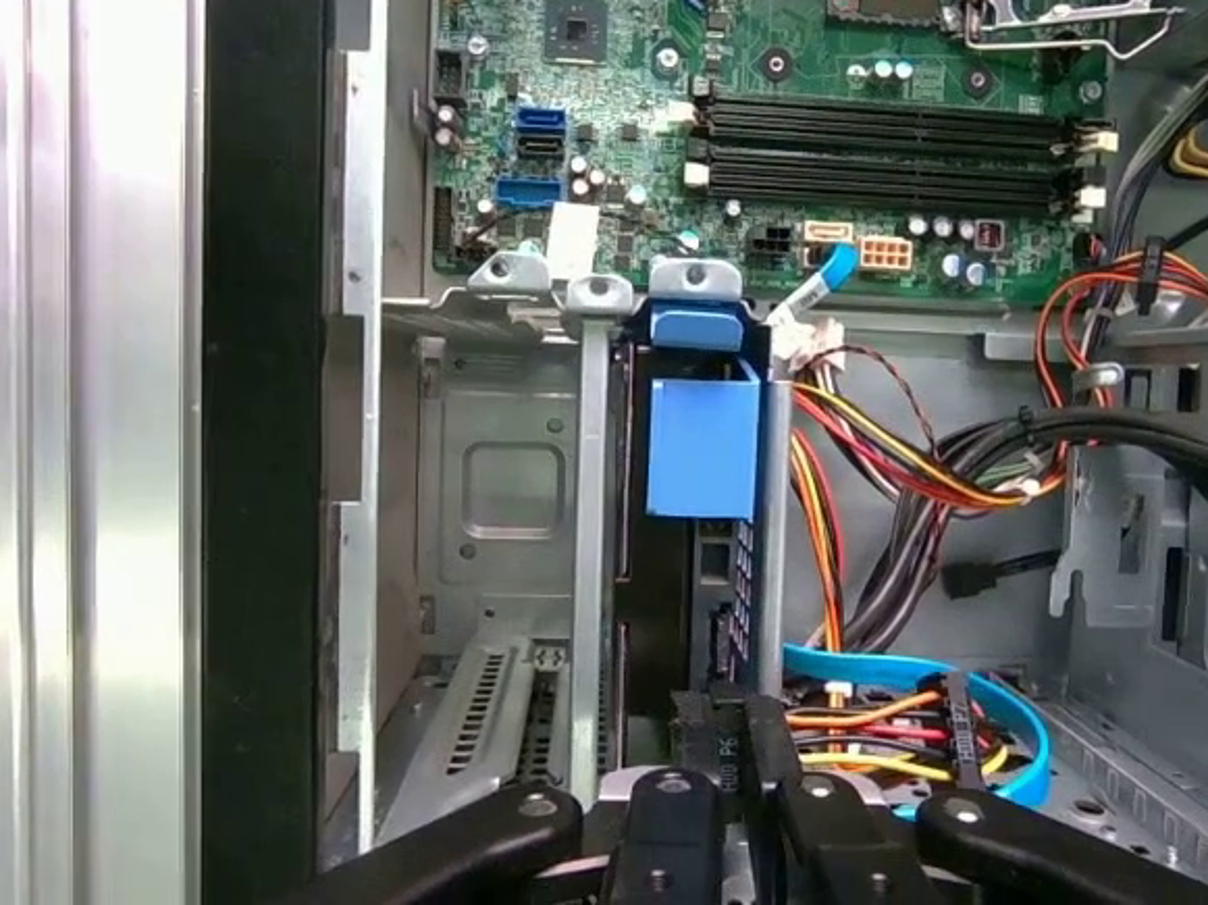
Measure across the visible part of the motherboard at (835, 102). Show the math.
True span ≈ 24.6 cm
Opposite edges: (433, 94), (1100, 108)
Span in pixels = √((1100 - 433)² + (108 - 94)²) = 667 px
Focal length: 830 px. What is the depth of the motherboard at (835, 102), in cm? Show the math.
Depth = focal length · true span / span in pixels = 830 · 24.6 / 667 = 30.6 cm
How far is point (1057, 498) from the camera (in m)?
0.33
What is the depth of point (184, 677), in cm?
31.1
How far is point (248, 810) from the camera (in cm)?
13.9
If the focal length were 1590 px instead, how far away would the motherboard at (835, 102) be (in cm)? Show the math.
Depth = focal length · true span / span in pixels = 1590 · 24.6 / 667 = 58.6 cm
